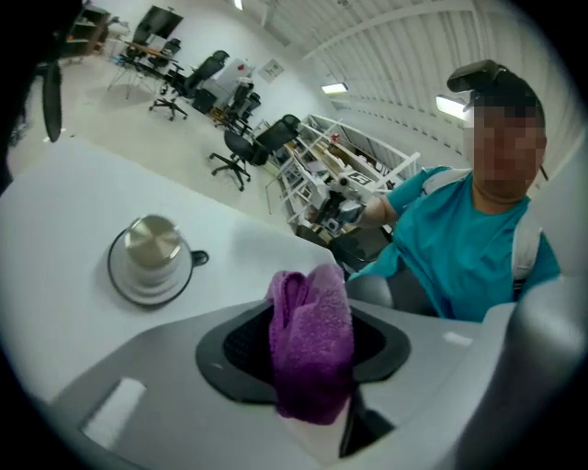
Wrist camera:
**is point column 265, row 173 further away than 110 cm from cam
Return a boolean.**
True

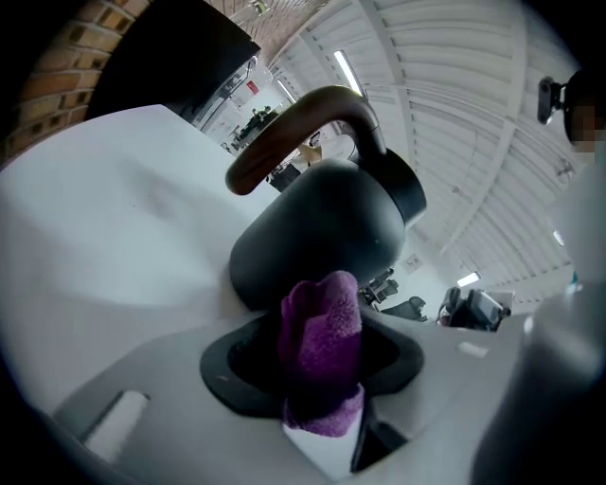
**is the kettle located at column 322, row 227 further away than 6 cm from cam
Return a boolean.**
True

